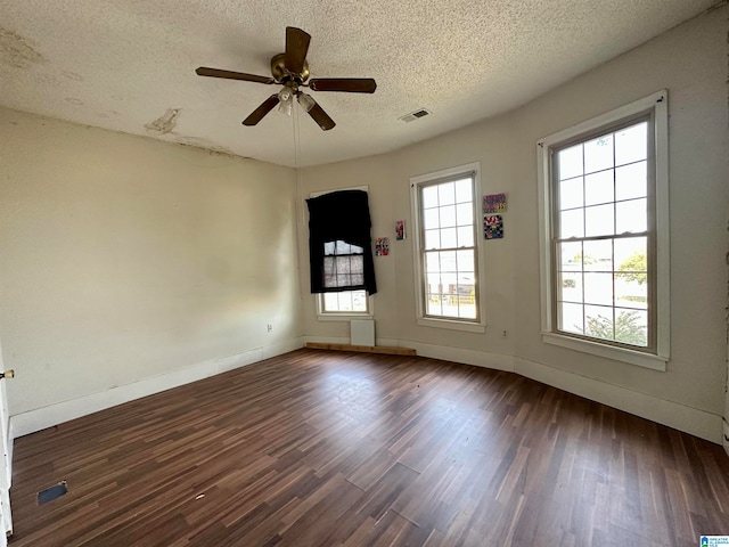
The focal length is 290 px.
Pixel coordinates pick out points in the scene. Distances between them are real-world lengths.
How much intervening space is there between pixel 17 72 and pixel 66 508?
302cm

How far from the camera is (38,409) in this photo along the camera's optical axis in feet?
8.59

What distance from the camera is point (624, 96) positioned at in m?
2.33

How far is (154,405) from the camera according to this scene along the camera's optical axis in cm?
298

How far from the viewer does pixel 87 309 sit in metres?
2.91

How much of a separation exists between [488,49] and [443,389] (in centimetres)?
298

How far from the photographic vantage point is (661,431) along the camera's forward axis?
2.15 meters

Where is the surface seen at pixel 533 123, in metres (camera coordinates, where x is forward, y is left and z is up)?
(2.98, -1.73, 1.54)

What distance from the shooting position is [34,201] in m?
2.66

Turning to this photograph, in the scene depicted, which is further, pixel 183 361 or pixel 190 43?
pixel 183 361

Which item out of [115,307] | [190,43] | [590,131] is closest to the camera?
[190,43]

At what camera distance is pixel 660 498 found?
5.16ft

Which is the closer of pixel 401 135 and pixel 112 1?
pixel 112 1

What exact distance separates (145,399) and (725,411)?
4.92 m

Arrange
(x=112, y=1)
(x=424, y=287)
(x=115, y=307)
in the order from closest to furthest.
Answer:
(x=112, y=1)
(x=115, y=307)
(x=424, y=287)

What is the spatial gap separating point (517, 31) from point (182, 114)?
2976 mm

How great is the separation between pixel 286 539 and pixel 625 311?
2957mm

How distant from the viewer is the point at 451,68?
2.36 metres

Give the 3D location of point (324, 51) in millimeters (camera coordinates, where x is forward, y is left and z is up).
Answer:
(2102, 292, 1599)

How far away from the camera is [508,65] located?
7.72ft

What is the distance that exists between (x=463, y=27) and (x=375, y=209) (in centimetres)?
254

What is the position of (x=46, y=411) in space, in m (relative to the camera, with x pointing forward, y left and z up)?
(2.65, 2.89, -1.26)

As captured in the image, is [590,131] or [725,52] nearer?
[725,52]
